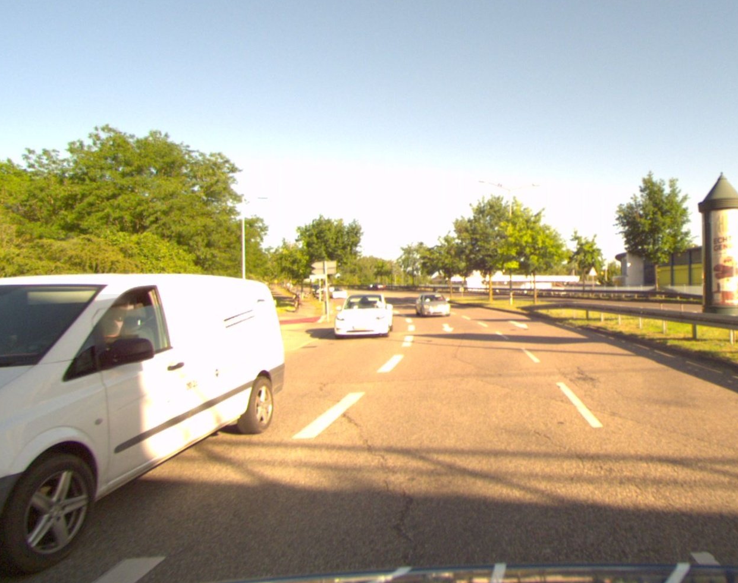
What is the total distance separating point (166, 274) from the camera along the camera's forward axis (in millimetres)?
39773

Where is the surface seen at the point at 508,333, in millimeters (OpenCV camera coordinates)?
(5446, 1604, 20205)

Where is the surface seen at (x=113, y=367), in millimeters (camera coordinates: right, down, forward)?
(-1720, 541, 4412)

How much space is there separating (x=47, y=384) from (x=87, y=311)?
782mm

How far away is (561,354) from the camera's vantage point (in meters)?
13.4

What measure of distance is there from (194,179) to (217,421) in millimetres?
55110

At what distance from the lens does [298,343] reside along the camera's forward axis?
20050 millimetres

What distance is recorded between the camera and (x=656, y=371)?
32.1ft

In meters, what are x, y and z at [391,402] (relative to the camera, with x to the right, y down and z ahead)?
(0.45, 1.79, 8.87)

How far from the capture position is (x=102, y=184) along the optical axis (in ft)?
155

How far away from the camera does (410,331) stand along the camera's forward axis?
76.6 ft

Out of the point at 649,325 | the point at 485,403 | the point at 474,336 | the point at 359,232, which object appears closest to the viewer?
the point at 485,403

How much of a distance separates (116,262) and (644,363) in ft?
109

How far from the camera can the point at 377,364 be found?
1377 centimetres

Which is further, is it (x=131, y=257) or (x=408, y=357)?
(x=131, y=257)

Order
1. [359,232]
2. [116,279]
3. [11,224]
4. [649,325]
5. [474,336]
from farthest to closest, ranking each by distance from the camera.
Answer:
[11,224], [359,232], [116,279], [474,336], [649,325]

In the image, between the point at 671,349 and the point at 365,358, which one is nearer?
the point at 671,349

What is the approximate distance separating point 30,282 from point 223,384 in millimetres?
33626

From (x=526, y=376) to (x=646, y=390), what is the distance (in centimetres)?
277

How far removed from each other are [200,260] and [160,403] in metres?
43.5

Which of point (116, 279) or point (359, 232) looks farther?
point (359, 232)

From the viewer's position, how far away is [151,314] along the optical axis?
17.3 ft

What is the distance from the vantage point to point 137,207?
47.1 meters
